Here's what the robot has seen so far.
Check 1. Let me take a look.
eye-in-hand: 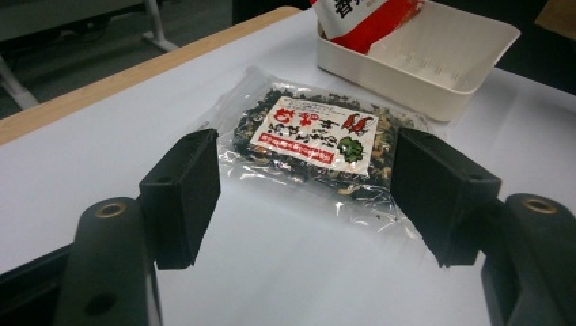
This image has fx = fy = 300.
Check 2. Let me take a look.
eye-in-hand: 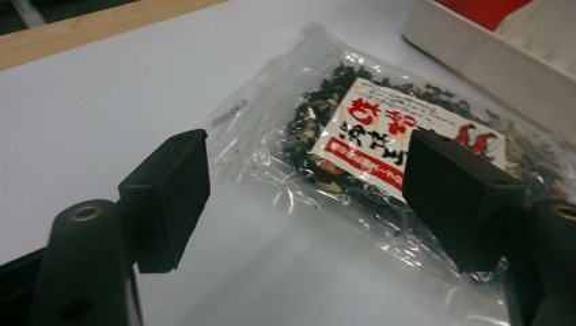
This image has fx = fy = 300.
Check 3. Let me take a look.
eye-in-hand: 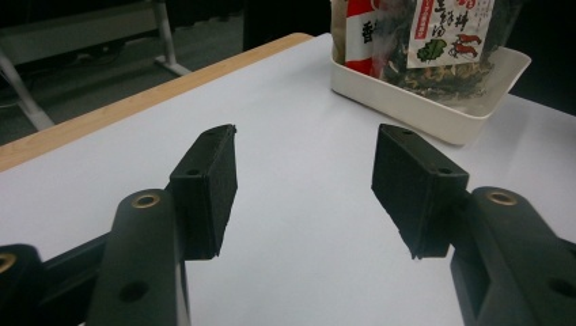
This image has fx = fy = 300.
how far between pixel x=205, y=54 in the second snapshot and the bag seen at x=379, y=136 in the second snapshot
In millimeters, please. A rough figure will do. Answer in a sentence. The 3D distance between pixel x=205, y=54 in the second snapshot and the bag seen at x=379, y=136 in the second snapshot comes to 166mm.
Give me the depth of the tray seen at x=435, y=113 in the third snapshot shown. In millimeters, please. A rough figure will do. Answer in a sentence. The estimated depth of the tray seen at x=435, y=113 in the third snapshot shown from the camera is 366mm.
